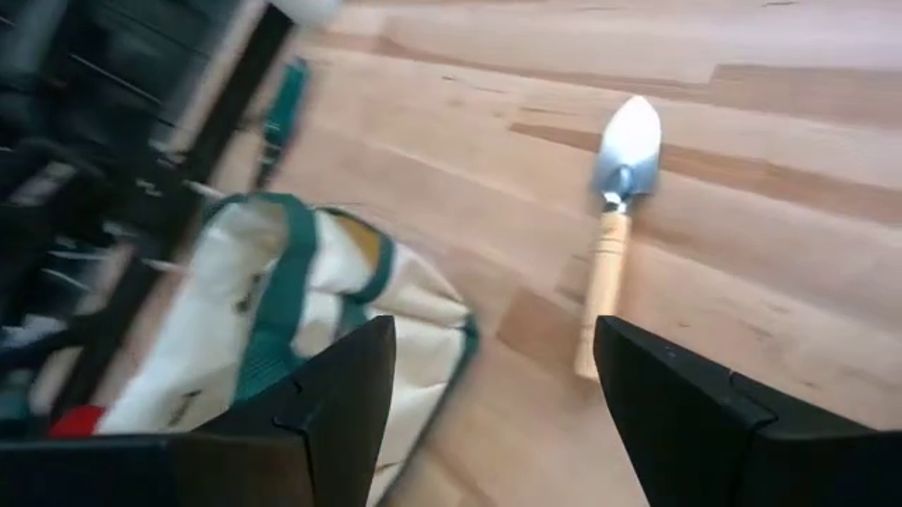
TCP to the shiny metal trowel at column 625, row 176, side/vertical/depth components (mm)? Digits only. Use signs: + is right and down and forward.
Answer:
86, -3, 172
Is the handle to your left, gripper-wise? Write 1 for yes and 0 for no.
Answer:
0
how far in front of the tool tip is the handle, along the approach
In mm, please. Digits only.
Answer:
146
